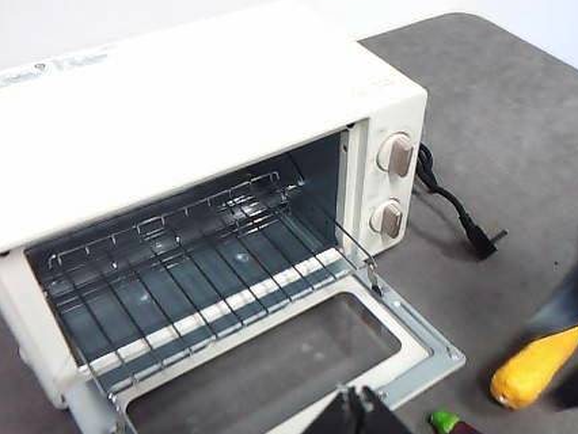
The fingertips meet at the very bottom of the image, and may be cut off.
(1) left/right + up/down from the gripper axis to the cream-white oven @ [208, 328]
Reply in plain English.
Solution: In the gripper's frame, pointing the fingers straight at the cream-white oven @ [208, 328] calls for a shift of 13.1cm left and 15.5cm down.
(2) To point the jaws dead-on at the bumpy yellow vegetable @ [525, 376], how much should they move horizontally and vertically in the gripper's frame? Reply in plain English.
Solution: In the gripper's frame, pointing the fingers straight at the bumpy yellow vegetable @ [525, 376] calls for a shift of 14.4cm right and 18.9cm down.
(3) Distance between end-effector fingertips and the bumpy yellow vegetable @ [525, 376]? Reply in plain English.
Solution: The bumpy yellow vegetable @ [525, 376] sits 43.2cm from the gripper's fingertips.
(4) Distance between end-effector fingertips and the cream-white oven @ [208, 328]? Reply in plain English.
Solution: The cream-white oven @ [208, 328] sits 43.6cm from the gripper's fingertips.
